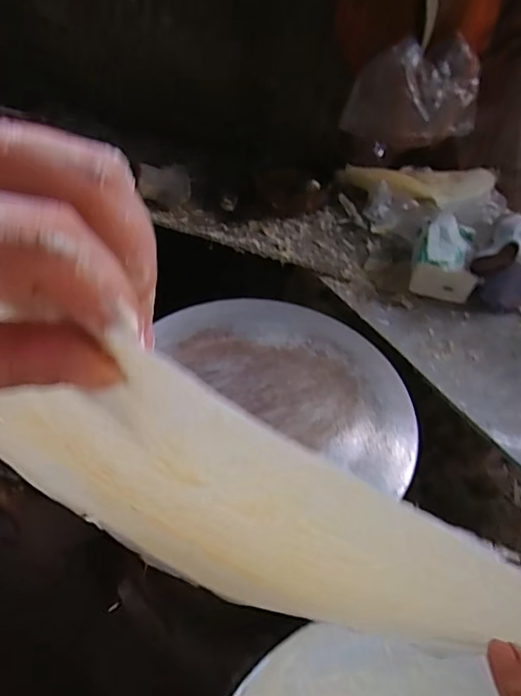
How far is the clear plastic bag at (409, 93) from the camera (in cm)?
74.3
